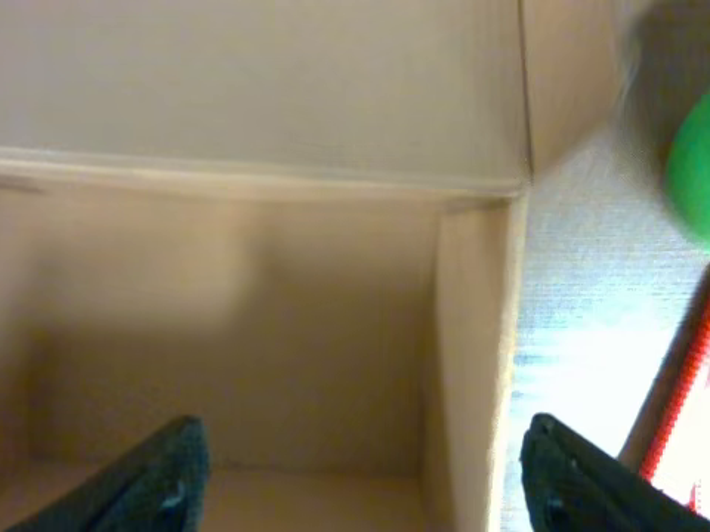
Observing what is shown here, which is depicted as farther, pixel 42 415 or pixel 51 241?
pixel 42 415

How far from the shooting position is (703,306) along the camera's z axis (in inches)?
9.05

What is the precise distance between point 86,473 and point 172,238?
0.438ft

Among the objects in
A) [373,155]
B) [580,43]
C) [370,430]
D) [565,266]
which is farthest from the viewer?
[370,430]

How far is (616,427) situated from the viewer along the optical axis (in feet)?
0.803

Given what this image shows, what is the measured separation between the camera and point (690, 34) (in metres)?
0.203

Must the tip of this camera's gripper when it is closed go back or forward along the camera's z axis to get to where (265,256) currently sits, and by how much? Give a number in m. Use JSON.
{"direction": "forward", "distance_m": 0.133}

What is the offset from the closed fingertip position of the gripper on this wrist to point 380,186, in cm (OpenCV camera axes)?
(0.5, -5.5, 3.5)

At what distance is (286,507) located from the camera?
233 millimetres

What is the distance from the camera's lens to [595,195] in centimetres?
21.9

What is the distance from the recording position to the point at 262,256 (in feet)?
0.748

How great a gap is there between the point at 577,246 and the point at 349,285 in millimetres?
110

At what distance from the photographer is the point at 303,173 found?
5.11 inches

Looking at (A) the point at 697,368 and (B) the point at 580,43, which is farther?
(A) the point at 697,368

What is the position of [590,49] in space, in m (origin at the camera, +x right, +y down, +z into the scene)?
(0.103, -0.095, 0.205)

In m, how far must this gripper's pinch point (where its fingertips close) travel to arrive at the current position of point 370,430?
0.160

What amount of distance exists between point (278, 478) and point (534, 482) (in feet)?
0.627

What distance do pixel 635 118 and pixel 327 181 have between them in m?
0.163

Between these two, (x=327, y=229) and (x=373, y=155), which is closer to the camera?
(x=373, y=155)

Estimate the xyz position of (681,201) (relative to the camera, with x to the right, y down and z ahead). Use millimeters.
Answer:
(149, -29, 214)

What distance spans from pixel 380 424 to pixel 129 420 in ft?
0.422

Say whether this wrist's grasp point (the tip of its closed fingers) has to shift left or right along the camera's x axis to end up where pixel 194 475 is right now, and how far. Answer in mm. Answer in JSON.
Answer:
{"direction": "left", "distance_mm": 32}

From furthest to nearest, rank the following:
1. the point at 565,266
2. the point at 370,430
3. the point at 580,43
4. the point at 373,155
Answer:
the point at 370,430, the point at 565,266, the point at 580,43, the point at 373,155

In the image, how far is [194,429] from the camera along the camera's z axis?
9.0 cm

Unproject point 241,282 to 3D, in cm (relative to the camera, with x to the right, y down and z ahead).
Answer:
(-5.4, 0.8, 23.1)

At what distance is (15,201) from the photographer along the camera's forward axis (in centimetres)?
22.3

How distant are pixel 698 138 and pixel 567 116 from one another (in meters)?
0.054
